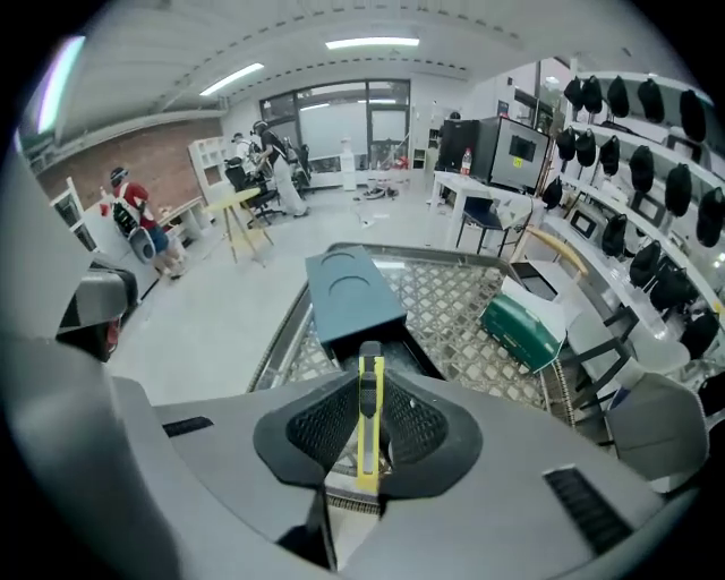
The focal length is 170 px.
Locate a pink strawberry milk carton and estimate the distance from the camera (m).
The camera can't see the pink strawberry milk carton from here.
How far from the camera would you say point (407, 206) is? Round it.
2.7 metres
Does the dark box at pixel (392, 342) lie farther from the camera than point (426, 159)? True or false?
false
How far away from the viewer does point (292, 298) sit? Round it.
1.3 metres
